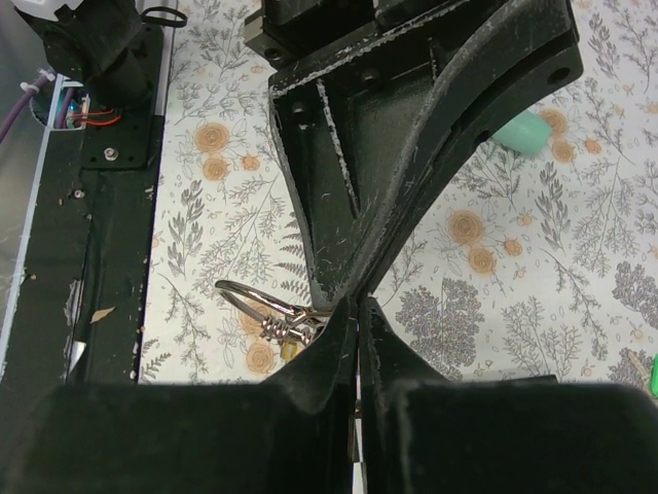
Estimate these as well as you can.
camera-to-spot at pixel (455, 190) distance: 49.3 cm
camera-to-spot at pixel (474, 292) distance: 45.4 cm
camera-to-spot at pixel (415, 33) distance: 13.4 cm
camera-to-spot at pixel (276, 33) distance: 15.1 cm
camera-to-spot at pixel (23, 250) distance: 47.5 cm
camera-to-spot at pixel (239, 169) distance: 50.6 cm
